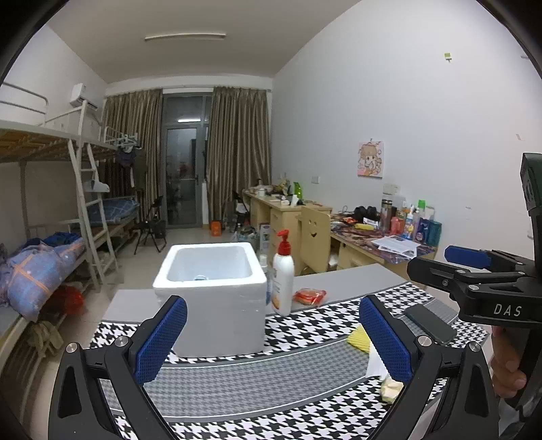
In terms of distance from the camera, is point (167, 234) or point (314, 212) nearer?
point (314, 212)

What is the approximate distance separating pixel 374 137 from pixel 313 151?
1022 millimetres

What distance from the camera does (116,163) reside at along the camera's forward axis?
9.708 ft

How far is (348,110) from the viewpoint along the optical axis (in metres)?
1.737

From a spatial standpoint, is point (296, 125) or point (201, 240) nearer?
point (296, 125)

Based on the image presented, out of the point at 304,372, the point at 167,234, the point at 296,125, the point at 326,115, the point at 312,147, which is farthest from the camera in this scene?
the point at 167,234

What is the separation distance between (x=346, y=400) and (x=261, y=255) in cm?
247.7

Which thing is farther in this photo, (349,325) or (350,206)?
(350,206)

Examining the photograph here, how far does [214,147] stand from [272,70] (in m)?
1.898

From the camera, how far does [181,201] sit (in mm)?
3738

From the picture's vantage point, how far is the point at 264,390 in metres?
0.246

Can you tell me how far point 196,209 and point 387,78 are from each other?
12.070 ft

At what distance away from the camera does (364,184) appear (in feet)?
5.442

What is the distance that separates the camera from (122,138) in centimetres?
230.6

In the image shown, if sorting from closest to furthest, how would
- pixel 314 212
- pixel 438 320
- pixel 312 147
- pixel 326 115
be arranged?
1. pixel 438 320
2. pixel 314 212
3. pixel 326 115
4. pixel 312 147

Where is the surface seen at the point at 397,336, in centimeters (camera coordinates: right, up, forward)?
(5.3, -4.8, 6.6)

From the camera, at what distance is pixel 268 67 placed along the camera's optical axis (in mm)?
3136

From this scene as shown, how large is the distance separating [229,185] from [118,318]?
352.5 cm

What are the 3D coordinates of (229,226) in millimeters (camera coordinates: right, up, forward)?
(-705, -104, 3551)

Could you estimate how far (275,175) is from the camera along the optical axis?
372.1cm

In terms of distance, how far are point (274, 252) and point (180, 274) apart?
195.0 centimetres

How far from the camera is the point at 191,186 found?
3.739 m

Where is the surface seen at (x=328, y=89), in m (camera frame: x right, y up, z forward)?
(0.647, 1.517, 2.001)
